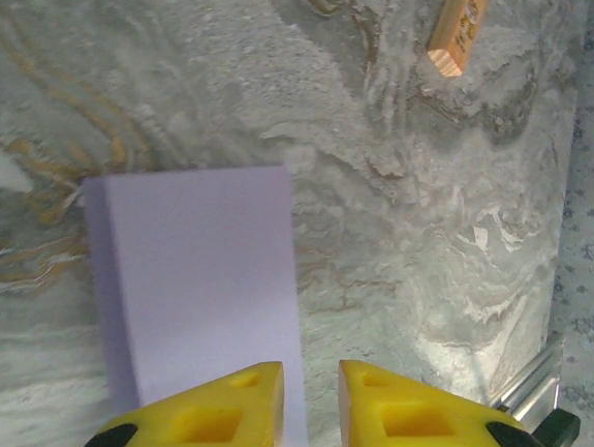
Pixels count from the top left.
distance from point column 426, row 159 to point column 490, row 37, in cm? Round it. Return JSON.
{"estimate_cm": 13}

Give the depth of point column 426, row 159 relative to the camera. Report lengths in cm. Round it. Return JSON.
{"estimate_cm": 29}

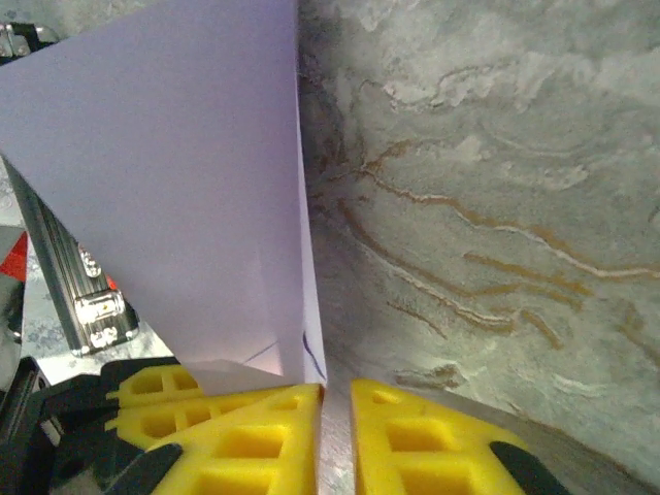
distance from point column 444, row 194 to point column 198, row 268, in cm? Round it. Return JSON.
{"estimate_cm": 6}

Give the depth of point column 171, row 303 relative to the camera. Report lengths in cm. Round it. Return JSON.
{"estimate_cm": 10}

